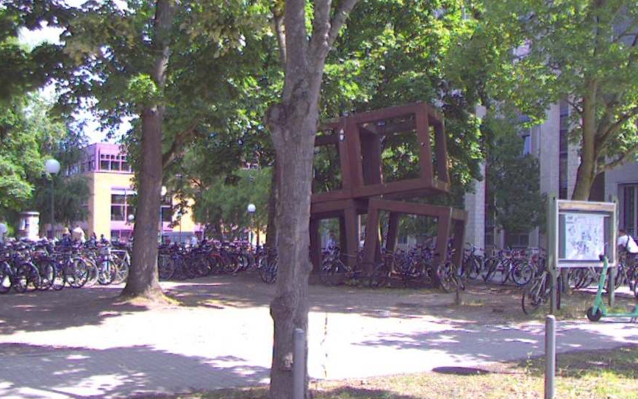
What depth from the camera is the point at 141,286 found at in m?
12.7

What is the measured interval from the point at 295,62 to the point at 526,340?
5.85 metres

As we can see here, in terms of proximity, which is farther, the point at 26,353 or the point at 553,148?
the point at 553,148

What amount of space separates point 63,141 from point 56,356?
47.2 meters

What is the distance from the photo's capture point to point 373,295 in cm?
1574

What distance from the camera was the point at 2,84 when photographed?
487 inches

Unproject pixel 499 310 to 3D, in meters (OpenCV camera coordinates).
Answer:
(3.26, 1.96, 13.50)

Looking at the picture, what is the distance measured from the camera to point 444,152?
23183mm

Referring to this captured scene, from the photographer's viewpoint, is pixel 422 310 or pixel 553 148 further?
pixel 553 148

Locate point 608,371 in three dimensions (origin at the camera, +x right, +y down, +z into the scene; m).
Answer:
(3.05, 1.76, 7.94)

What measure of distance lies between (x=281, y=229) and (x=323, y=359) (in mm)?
2690

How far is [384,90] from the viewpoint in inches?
850

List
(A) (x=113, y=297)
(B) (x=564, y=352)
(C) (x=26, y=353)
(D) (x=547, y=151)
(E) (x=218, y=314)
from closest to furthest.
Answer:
(C) (x=26, y=353) → (B) (x=564, y=352) → (E) (x=218, y=314) → (A) (x=113, y=297) → (D) (x=547, y=151)

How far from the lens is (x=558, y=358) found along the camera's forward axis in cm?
869

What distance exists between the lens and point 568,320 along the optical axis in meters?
12.5

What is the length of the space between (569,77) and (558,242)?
3280 millimetres

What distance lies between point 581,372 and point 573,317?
17.6ft

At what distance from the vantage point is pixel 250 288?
16427 mm

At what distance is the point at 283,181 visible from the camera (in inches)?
231

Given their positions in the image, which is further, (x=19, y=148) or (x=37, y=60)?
(x=19, y=148)

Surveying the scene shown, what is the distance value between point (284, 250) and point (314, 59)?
1.47 m

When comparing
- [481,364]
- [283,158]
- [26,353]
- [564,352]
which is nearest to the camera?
[283,158]

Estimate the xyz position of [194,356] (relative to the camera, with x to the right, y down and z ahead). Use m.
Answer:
(-1.39, 1.67, 7.84)
